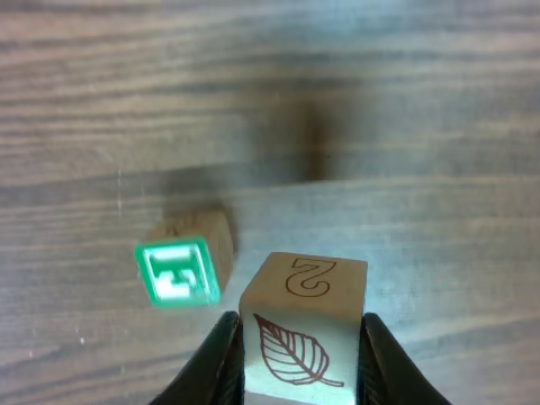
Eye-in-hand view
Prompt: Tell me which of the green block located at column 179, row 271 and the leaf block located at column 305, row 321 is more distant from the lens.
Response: green block

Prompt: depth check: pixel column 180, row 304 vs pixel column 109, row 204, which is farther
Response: pixel column 109, row 204

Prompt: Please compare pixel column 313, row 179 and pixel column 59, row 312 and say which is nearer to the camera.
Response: pixel column 313, row 179

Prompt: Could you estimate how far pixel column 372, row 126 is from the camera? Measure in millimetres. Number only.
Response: 146

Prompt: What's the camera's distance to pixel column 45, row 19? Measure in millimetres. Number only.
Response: 148

